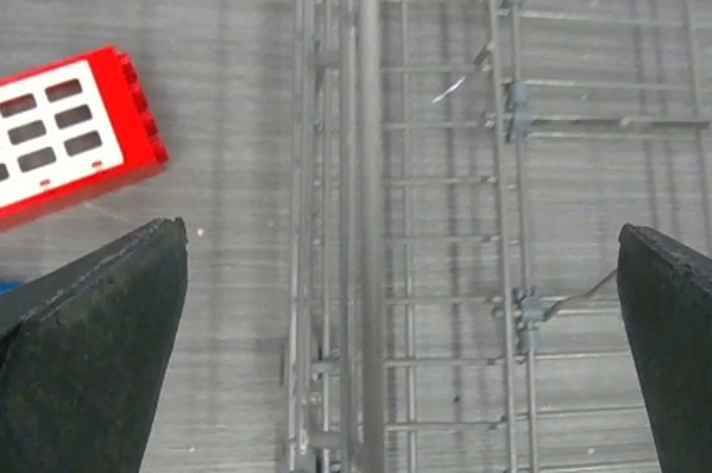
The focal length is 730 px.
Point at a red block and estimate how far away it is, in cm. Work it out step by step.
Location: (36, 141)
Edges: (18, 75), (64, 207)
Apparent size = sqrt((64 - 18)^2 + (207 - 75)^2) = 140 px
Actual size ≈ 6.7 cm
Depth = focal length * actual size / apparent size = 730 * 6.7 / 140 = 34.9 cm
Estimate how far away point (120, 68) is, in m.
0.361
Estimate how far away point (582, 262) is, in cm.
41.6
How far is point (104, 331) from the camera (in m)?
0.108
